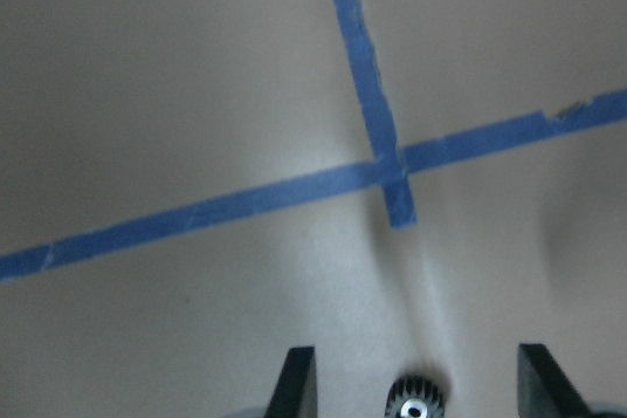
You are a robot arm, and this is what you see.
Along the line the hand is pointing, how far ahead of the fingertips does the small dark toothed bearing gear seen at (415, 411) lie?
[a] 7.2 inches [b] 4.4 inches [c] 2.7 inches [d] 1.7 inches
d
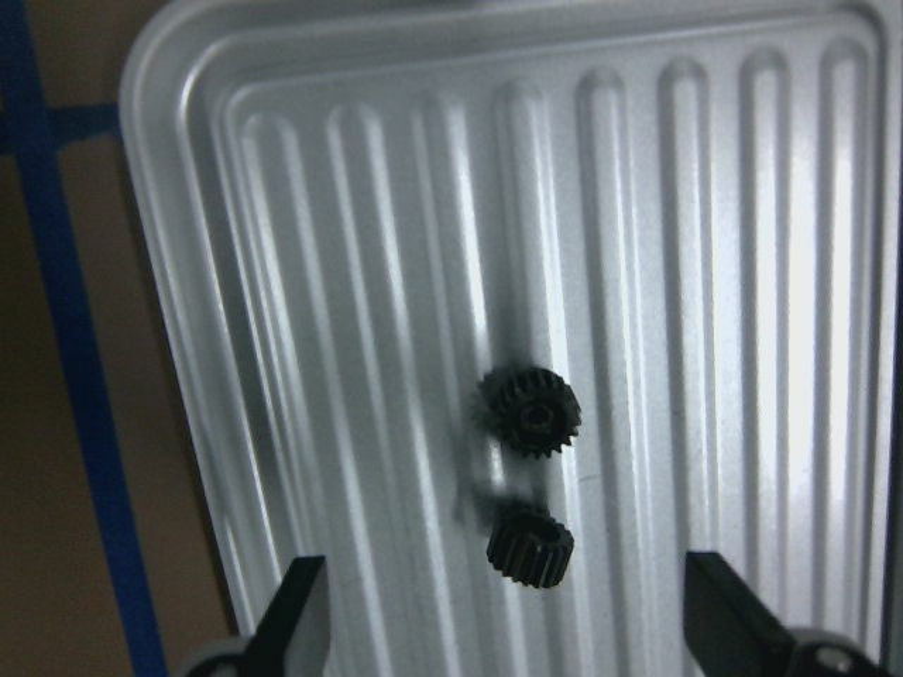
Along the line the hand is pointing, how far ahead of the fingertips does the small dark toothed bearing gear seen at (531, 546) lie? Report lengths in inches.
0.5 inches
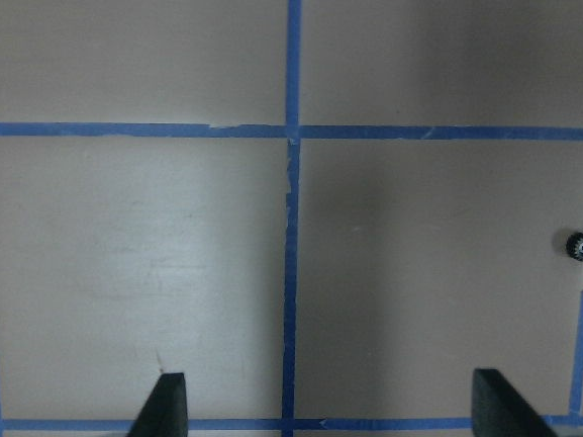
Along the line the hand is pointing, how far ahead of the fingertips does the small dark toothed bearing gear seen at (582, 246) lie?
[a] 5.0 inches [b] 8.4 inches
b
